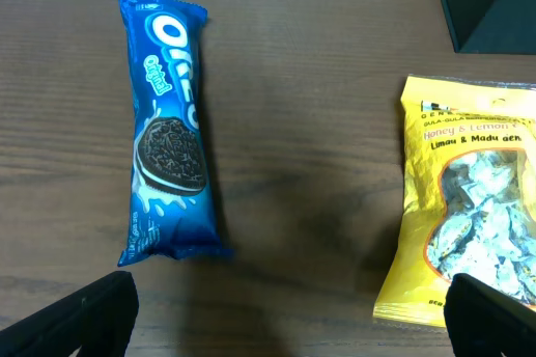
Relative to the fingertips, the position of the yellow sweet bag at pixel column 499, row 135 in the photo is higher.
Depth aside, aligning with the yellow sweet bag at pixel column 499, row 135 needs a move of 0.114 m to the right and 0.010 m up.
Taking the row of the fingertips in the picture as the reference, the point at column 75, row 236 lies above it.
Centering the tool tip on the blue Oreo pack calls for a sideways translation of 0.055 m to the left.
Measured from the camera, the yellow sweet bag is 0.179 m away.
